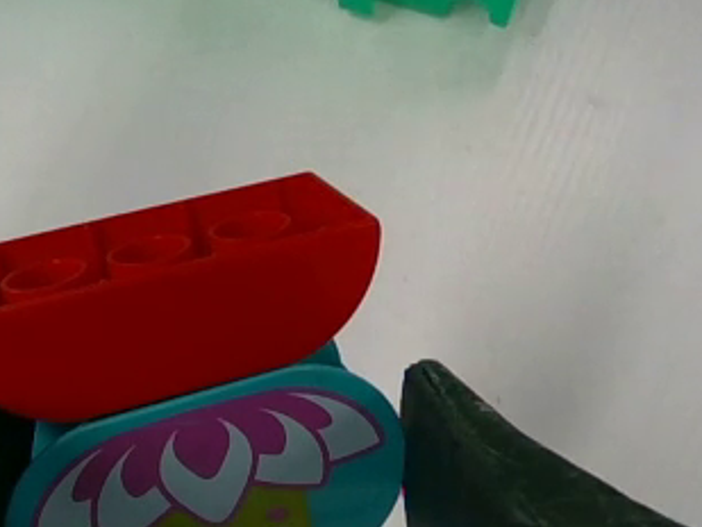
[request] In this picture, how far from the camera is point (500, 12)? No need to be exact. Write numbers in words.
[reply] thirty-one centimetres
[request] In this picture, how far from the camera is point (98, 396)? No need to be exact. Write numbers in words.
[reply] twelve centimetres
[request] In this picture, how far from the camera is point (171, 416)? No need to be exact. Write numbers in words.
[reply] twelve centimetres
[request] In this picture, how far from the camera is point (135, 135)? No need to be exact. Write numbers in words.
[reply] thirty-four centimetres
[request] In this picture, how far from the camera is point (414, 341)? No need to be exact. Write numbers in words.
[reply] thirty-one centimetres
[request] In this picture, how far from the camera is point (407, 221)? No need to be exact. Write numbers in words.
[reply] thirty-two centimetres
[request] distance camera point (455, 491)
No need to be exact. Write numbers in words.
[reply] eleven centimetres
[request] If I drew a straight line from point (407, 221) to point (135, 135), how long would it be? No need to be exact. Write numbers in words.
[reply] eleven centimetres
